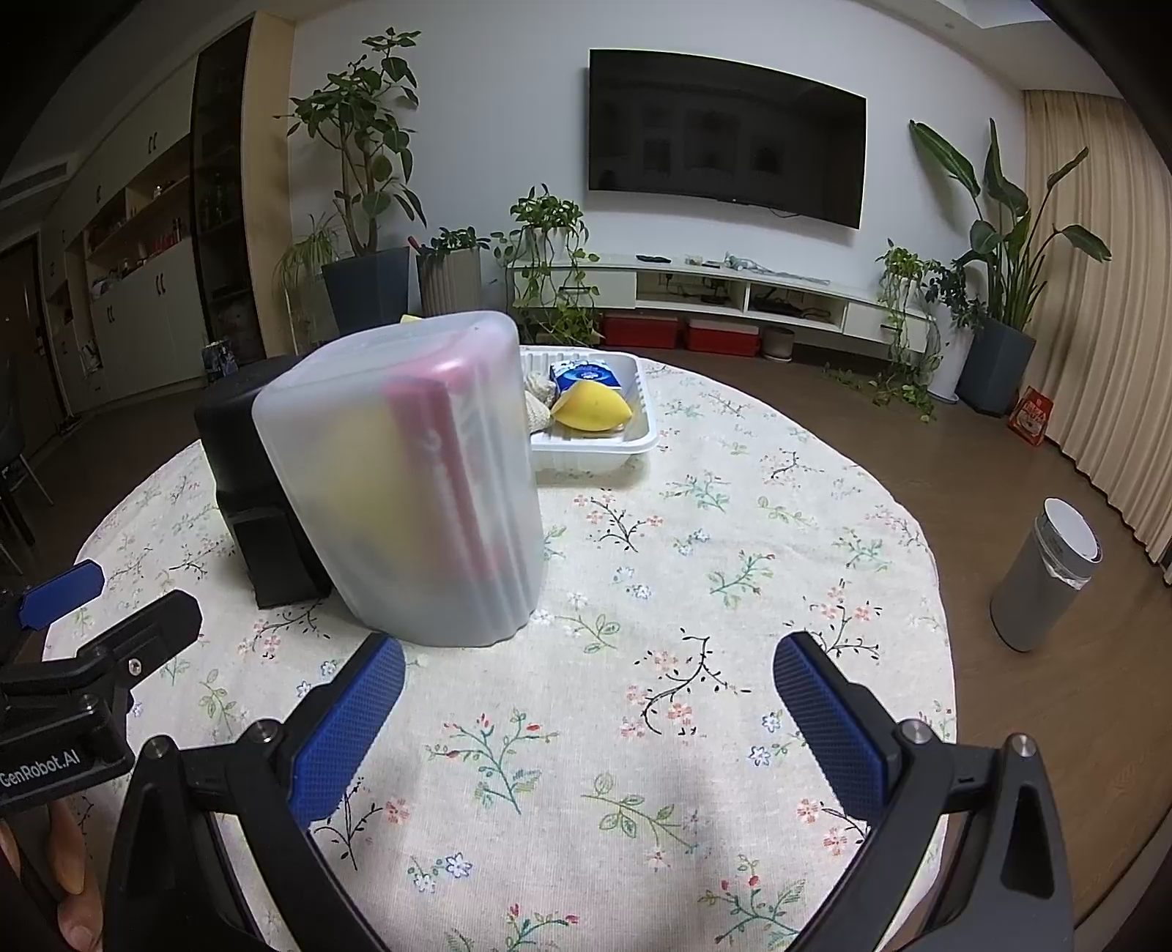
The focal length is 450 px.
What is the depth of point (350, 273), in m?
1.532
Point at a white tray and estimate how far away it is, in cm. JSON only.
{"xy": [559, 447], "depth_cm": 26.9}
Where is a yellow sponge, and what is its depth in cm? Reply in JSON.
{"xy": [592, 408], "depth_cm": 32.8}
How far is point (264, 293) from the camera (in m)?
1.686
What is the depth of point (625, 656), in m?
0.186
